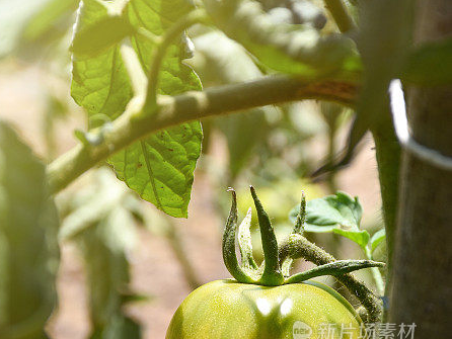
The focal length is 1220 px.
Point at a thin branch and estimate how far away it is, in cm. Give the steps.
Location: (191, 111)
Opposite edges: (51, 163), (355, 84)
Size in the image = sqrt((355 - 51)^2 + (163 - 84)^2) = 314 px
Physical size ≈ 9.2 cm
Depth = focal length * physical size / size in the image = 1220 * 9.2 / 314 = 35.7 cm
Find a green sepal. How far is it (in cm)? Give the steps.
Location: (332, 269)
Opposite edges: (285, 280), (383, 263)
Size in the image = sqrt((383 - 285)^2 + (280 - 263)^2) = 99 px
Physical size ≈ 3.5 cm
Depth = focal length * physical size / size in the image = 1220 * 3.5 / 99 = 43.1 cm
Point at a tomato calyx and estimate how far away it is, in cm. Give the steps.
Location: (271, 251)
Opposite edges: (224, 237), (382, 265)
Size in the image = sqrt((382 - 224)^2 + (265 - 237)^2) = 160 px
Physical size ≈ 6.1 cm
Depth = focal length * physical size / size in the image = 1220 * 6.1 / 160 = 46.5 cm
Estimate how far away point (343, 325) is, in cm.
43.8
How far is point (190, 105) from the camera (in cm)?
35.6
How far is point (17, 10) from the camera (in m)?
0.325
